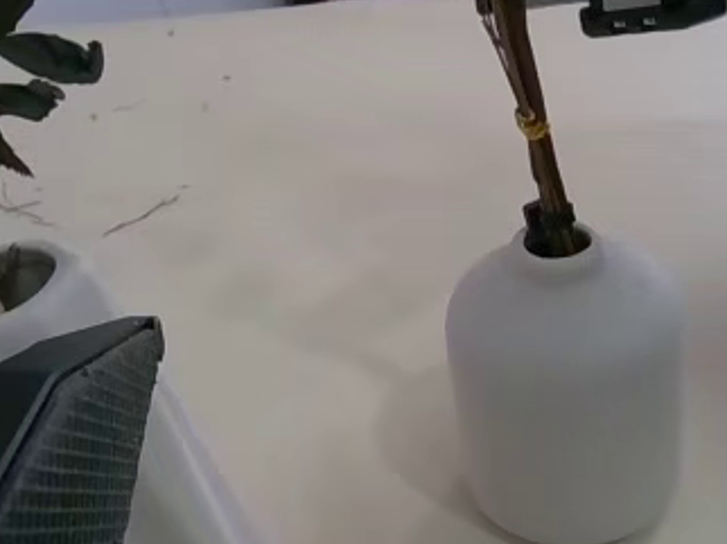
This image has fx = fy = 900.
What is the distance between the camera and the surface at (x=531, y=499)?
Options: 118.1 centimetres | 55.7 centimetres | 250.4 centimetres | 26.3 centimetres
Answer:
26.3 centimetres
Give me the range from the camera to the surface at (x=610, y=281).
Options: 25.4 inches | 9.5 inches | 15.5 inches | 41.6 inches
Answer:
9.5 inches
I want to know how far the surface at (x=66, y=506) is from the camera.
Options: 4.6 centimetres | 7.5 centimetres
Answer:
7.5 centimetres
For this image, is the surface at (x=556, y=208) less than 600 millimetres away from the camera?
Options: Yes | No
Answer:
Yes
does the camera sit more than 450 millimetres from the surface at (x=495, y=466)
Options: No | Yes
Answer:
No
